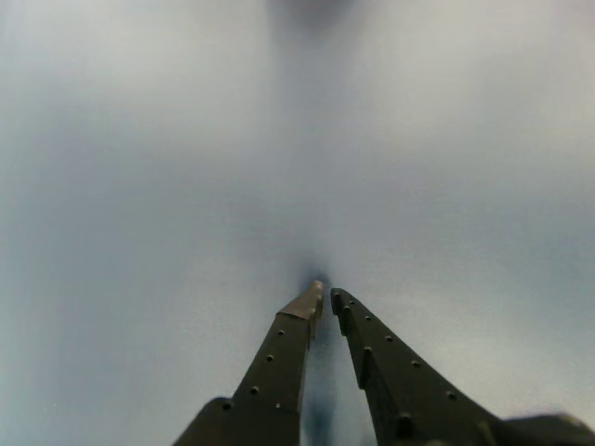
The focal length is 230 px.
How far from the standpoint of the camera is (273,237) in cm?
13.1

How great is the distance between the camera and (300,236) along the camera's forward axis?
0.426 ft

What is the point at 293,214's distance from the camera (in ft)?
0.431

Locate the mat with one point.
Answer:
(139, 185)
